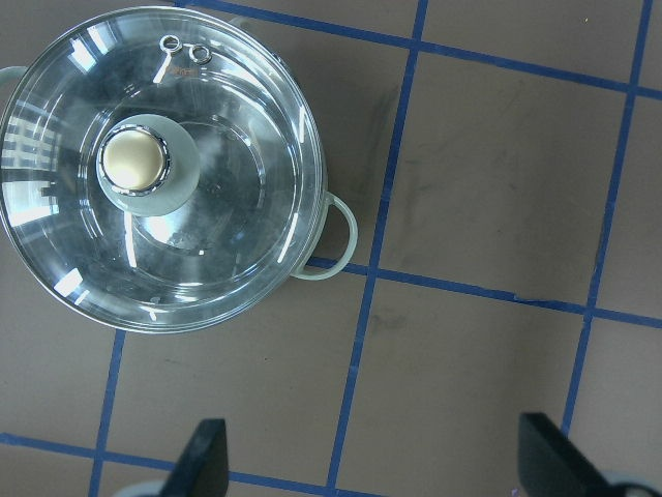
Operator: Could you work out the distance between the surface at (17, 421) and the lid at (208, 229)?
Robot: ~11.6 inches
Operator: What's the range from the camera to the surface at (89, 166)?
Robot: I'd estimate 16.0 inches.
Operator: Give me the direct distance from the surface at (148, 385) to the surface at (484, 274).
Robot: Estimated: 14.5 inches.
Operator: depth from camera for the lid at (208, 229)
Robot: 17.3 inches from the camera.
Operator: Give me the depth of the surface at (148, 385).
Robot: The camera is 19.5 inches from the surface at (148, 385).
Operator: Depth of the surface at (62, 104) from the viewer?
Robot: Roughly 14.7 inches from the viewpoint.
